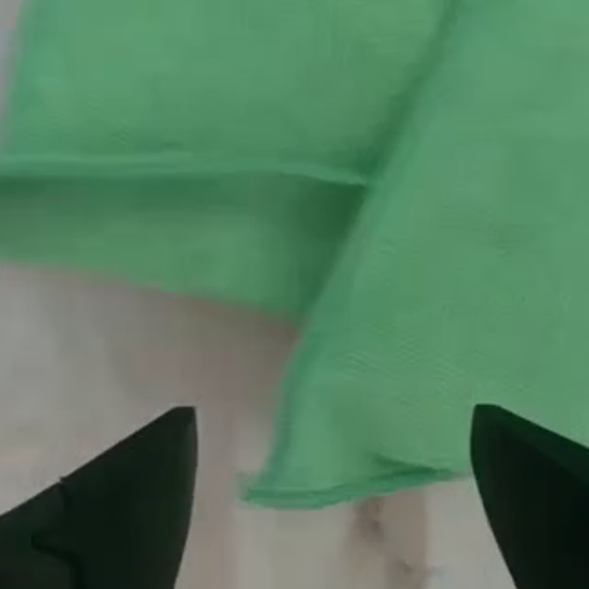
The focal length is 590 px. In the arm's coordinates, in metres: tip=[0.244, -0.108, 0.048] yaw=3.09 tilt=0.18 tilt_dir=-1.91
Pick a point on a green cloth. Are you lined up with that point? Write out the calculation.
Green cloth: pixel (537, 261)
Where the gripper would land: (317, 384)
Offset right in the image ≈ 0.056 m
Offset up in the image ≈ 0.030 m
Image right, in the arm's axes = (cos(yaw), sin(yaw)) = (cos(3.09), sin(3.09)) = (-0.999, 0.052)
Image up, in the arm's axes = (-sin(yaw), cos(yaw)) = (-0.052, -0.999)
Move = offset right × image right + offset up × image up = 0.056 × (-0.999, 0.052) + 0.030 × (-0.052, -0.999) = (-0.058, -0.027) m
Goal = tip + move = (0.244, -0.108) + (-0.058, -0.027) = (0.186, -0.135) m
Distance to move = √((-0.058)² + (-0.027)²) = 0.064 m
Lined up (within 0.02 m)? 0.064 ≥ 0.02, so no
